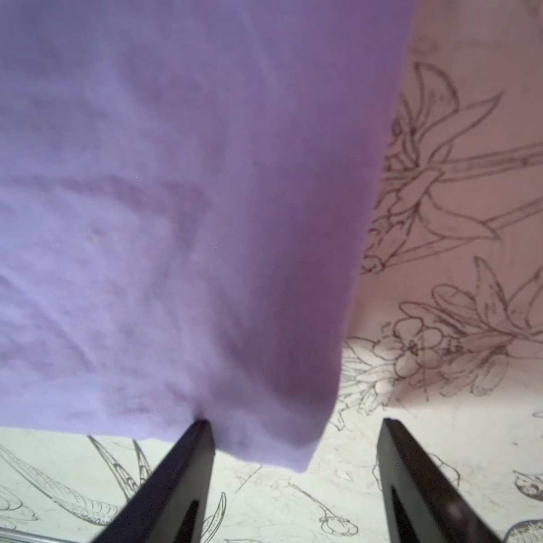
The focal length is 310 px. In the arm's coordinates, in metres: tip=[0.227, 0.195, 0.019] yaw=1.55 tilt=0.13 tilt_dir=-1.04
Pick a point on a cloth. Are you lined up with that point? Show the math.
Cloth: pixel (126, 161)
Where the gripper would land: (300, 412)
Error right in the image ≈ -0.033 m
Error up in the image ≈ 0.078 m
Image right, in the arm's axes = (cos(yaw), sin(yaw)) = (cos(1.55), sin(1.55)) = (0.021, 1.000)
Image up, in the arm's axes = (-sin(yaw), cos(yaw)) = (-1.000, 0.021)
Move = error right * image right + error up * image up = -0.033 * (0.021, 1.000) + 0.078 * (-1.000, 0.021) = (-0.079, -0.031) m
Goal = tip + move = (0.227, 0.195) + (-0.079, -0.031) = (0.148, 0.164) m
Length of the move = sqrt((-0.079)^2 + (-0.031)^2) = 0.085 m
Lined up (within 0.02 m)? 0.085 >= 0.02, so no
